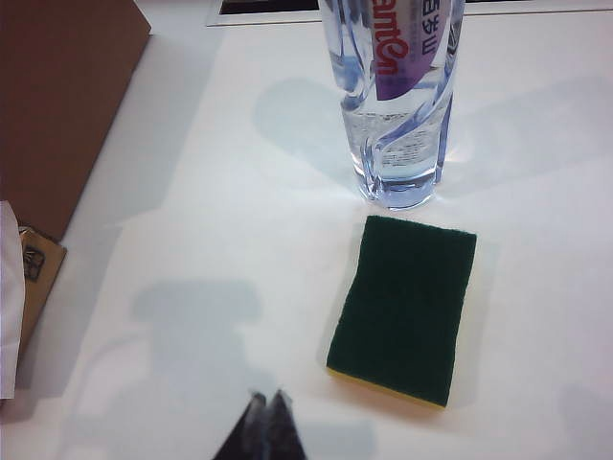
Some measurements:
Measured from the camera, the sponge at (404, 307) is 25.7 centimetres away.
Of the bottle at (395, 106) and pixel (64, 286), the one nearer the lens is the bottle at (395, 106).
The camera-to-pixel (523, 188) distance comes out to 30.0 centimetres.
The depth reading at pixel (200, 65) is 41.2 centimetres.
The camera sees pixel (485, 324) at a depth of 26.9 centimetres.
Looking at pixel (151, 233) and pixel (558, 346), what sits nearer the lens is pixel (558, 346).
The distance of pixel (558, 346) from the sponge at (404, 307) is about 9.2 centimetres.
